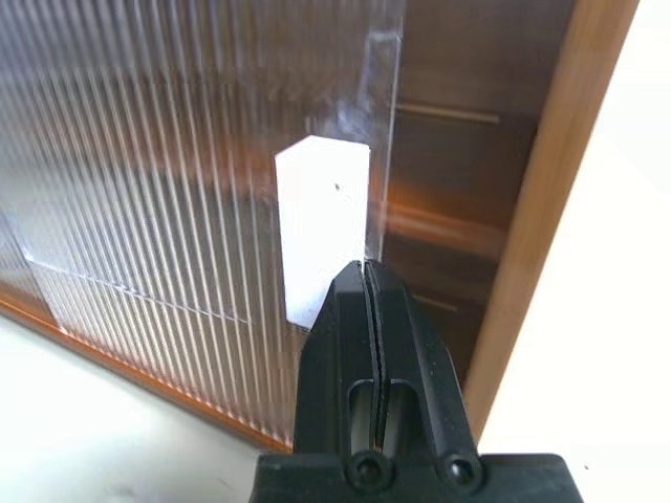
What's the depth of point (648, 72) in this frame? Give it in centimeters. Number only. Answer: 9.7
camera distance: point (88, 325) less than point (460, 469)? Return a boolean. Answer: false
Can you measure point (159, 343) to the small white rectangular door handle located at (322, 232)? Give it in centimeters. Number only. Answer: 12.5
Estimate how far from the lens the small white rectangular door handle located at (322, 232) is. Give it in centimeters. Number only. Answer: 11.2
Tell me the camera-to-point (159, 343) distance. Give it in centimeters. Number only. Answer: 19.5
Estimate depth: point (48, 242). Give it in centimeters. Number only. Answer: 19.5
